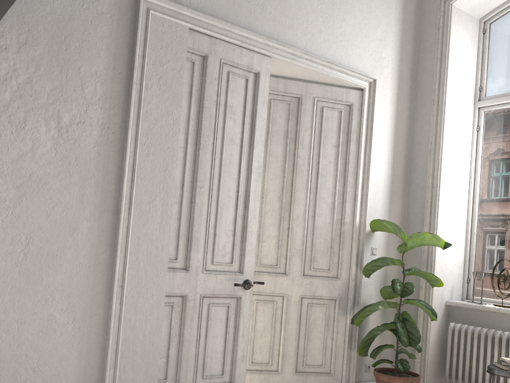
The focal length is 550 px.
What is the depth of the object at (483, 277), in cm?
502.9
